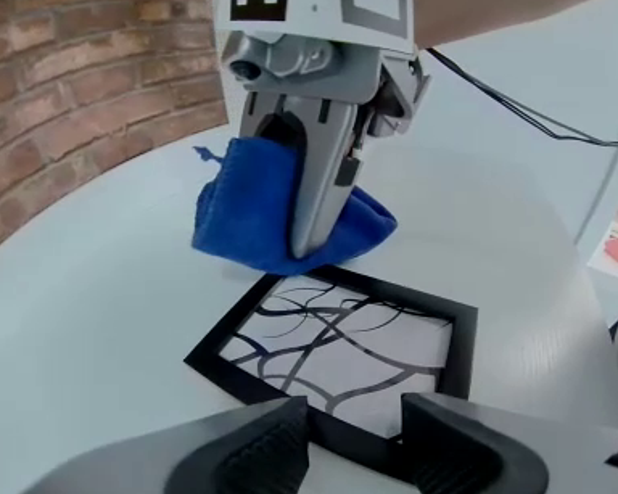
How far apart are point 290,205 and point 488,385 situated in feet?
0.528

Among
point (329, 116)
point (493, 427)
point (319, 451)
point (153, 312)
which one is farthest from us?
point (153, 312)

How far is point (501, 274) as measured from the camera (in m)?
0.165

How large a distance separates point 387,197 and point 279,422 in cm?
27.8

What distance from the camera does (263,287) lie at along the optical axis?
0.180 meters

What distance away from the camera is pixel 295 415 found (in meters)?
0.093

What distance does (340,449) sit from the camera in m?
0.086

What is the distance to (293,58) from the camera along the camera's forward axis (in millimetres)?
108

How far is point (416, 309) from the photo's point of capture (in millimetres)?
147

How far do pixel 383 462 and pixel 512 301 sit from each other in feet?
0.490

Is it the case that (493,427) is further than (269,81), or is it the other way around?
(269,81)

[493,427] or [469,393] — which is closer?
[493,427]

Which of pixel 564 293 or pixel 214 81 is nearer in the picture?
pixel 564 293

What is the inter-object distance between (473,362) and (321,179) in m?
0.139

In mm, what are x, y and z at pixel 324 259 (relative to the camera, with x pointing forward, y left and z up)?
(178, -11, -9)

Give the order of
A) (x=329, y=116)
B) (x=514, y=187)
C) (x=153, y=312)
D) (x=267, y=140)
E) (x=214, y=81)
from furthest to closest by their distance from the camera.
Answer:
1. (x=214, y=81)
2. (x=514, y=187)
3. (x=153, y=312)
4. (x=267, y=140)
5. (x=329, y=116)

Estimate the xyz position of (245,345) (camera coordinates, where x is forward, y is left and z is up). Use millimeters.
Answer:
(142, 41, -59)

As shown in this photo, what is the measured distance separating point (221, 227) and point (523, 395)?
0.641ft

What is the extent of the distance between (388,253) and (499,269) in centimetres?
10.1

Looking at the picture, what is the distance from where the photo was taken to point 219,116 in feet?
1.745

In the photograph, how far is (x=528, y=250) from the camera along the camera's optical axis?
185 millimetres

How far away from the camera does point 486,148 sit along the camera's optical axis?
45.5 cm

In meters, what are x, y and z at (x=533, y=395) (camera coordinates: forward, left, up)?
(0.085, -0.126, -0.083)
